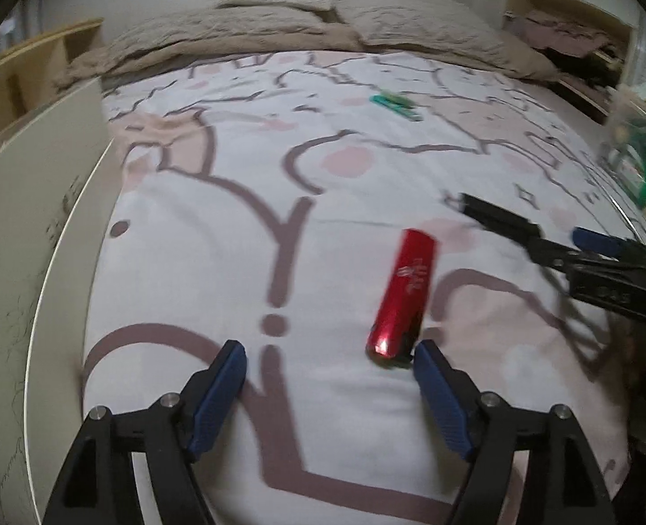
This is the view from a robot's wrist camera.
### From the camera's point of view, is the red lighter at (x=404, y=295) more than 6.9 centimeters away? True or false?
true

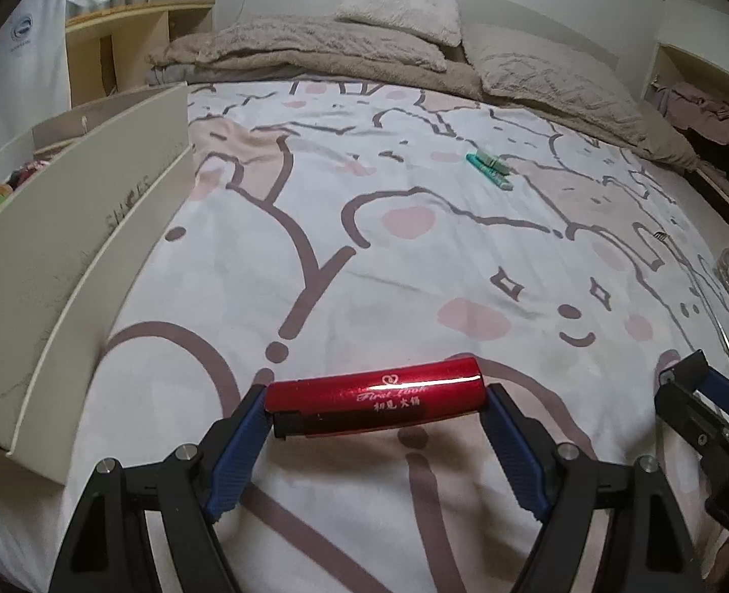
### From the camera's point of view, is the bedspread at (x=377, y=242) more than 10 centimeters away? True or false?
true

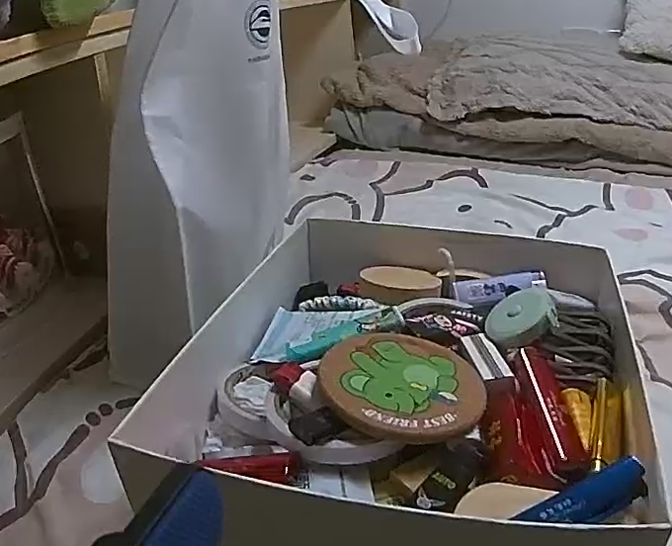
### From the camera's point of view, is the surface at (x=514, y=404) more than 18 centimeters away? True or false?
true

